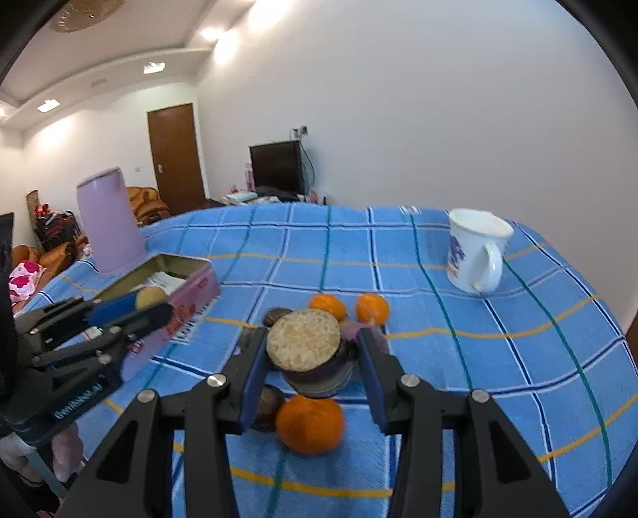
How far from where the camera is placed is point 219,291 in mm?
333

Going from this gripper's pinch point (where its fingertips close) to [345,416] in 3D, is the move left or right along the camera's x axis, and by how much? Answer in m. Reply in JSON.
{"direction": "right", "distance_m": 0.026}

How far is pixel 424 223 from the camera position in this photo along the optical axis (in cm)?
39.1

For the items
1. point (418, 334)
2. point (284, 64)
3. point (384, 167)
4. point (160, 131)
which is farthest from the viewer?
point (160, 131)

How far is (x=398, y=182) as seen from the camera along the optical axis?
132.9cm

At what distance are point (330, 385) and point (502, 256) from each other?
0.286 metres

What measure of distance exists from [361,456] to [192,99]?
16.702 feet

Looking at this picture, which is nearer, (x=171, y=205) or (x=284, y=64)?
(x=284, y=64)

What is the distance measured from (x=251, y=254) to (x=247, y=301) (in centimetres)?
13.0

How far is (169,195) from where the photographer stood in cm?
376.4

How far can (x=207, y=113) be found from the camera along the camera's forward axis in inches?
121.78

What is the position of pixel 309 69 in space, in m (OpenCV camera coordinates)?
(-0.016, -1.565, 1.403)

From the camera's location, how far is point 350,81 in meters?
1.229

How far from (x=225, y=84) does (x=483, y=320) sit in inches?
141.18

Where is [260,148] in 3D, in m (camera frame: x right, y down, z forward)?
(-0.474, -1.156, 2.030)

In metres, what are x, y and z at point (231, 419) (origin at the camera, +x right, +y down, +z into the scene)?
(-0.024, 0.044, 0.061)

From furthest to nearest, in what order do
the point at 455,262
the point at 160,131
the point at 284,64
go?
the point at 160,131, the point at 284,64, the point at 455,262

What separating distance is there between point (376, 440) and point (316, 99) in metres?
1.973

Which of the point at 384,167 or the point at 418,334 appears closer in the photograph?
the point at 418,334

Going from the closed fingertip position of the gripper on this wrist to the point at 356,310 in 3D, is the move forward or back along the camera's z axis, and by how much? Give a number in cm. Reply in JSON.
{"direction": "forward", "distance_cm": 12.8}

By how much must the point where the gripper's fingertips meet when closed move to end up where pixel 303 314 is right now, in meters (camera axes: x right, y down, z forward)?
(-0.005, -0.017, -0.014)

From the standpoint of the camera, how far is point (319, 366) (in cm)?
9.5

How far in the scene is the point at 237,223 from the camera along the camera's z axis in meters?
0.472

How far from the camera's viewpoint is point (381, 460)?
0.130 m

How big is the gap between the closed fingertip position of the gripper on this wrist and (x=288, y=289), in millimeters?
201

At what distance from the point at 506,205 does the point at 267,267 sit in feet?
3.855

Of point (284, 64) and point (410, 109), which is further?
point (284, 64)
